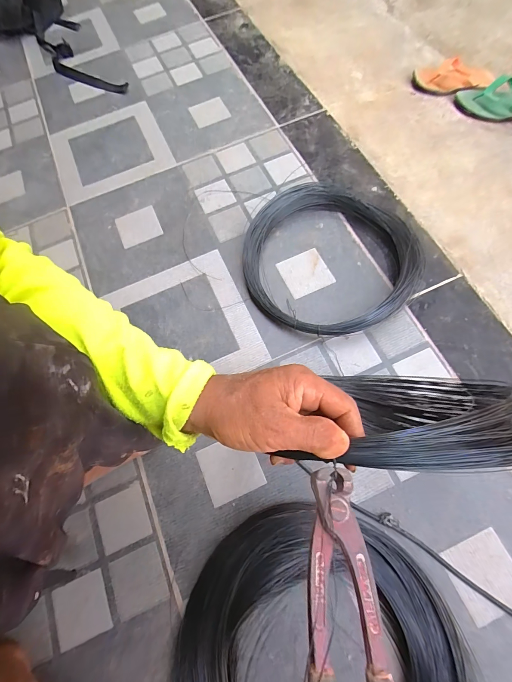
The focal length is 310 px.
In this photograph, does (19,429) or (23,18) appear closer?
(19,429)

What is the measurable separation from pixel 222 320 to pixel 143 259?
0.208 meters

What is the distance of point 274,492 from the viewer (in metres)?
0.446

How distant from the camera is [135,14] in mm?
843

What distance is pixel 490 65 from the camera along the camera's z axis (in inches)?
30.66

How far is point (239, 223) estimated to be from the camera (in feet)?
1.977

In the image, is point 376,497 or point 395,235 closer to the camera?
point 376,497

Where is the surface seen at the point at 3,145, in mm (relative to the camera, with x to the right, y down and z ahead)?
(-609, -471, 746)

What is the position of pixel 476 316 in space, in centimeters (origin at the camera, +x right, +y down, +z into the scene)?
(35.6, -4.0, 49.8)

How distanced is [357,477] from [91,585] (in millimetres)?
398

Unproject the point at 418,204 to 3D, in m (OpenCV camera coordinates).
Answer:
(0.309, -0.259, 0.587)

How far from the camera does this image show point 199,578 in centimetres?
41.5

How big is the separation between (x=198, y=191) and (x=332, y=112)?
34.9cm

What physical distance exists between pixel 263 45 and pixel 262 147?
0.319 meters

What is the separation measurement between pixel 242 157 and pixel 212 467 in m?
0.617

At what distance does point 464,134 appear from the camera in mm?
681

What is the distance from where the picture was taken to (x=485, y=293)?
20.11 inches

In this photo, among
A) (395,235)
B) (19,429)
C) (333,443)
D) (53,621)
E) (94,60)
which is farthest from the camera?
(94,60)

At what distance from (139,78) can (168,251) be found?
516 mm

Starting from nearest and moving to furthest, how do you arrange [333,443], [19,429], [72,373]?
[19,429], [72,373], [333,443]

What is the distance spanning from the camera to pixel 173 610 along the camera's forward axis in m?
0.407

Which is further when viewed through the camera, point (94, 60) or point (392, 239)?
point (94, 60)

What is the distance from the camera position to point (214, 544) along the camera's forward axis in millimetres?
428
